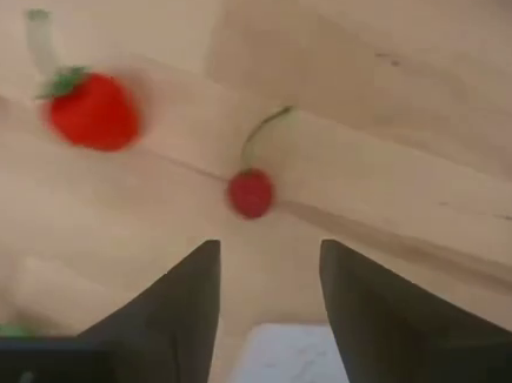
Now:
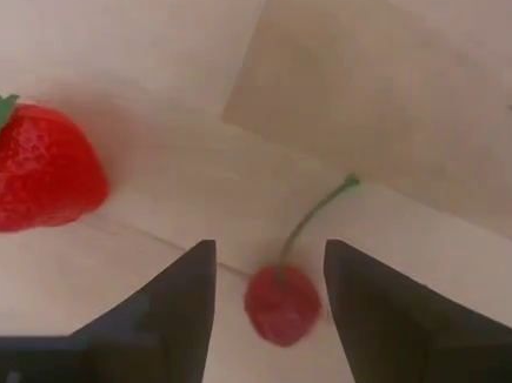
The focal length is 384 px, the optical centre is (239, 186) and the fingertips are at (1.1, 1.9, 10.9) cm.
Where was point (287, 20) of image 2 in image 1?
[238, 14]
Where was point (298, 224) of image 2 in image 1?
[251, 133]
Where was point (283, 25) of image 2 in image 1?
[235, 17]
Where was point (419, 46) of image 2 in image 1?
[317, 23]
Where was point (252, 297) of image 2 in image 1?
[229, 190]
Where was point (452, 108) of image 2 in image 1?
[341, 59]
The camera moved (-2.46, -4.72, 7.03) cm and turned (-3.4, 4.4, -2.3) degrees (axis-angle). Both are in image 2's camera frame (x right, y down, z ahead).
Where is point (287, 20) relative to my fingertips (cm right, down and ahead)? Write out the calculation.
Same point in image 1: (238, 14)
Lens distortion: small
With the camera's turn undone = (238, 14) rotated by (3.4, -4.4, 2.3) degrees = (216, -15)
Parallax in x = 216 - 287 = -71 px
Pixels from centre = 216 - 239 = -23 px
Depth = (focal length * move right - pixels from centre * move ahead) / parallax = (384 * (-2.46) - (-23) * 7.03) / (-71) = (-944.64 - (-161.69)) / (-71) = -782.95 / (-71) = 11.0 cm
Right of the camera = (x - centre x) * depth / focal length = (287 - 239) * 11.0 / 384 = 1.4 cm
Down from the camera = (y - centre y) * depth / focal length = (20 - 186) * 11.0 / 384 = -4.8 cm
From the fingertips = (right, down, depth) - fingertips = (1.4, -4.8, 11.0) - (1.1, 1.9, 10.9) = (0.3, -6.7, 0.1) cm
Between the fingers? no
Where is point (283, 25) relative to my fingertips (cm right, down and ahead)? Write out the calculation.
Same point in image 1: (235, 17)
Lens distortion: small
With the camera's turn undone = (235, 17) rotated by (3.4, -4.4, 2.3) degrees = (212, -12)
Parallax in x = 212 - 283 = -71 px
Pixels from centre = 212 - 239 = -27 px
Depth = (focal length * move right - pixels from centre * move ahead) / parallax = (384 * (-2.46) - (-27) * 7.03) / (-71) = (-944.64 - (-189.81)) / (-71) = -754.83 / (-71) = 10.6 cm
Right of the camera = (x - centre x) * depth / focal length = (283 - 239) * 10.6 / 384 = 1.2 cm
Down from the camera = (y - centre y) * depth / focal length = (25 - 186) * 10.6 / 384 = -4.4 cm
From the fingertips = (right, down, depth) - fingertips = (1.2, -4.4, 10.6) - (1.1, 1.9, 10.9) = (0.1, -6.3, -0.3) cm
Between the fingers? no
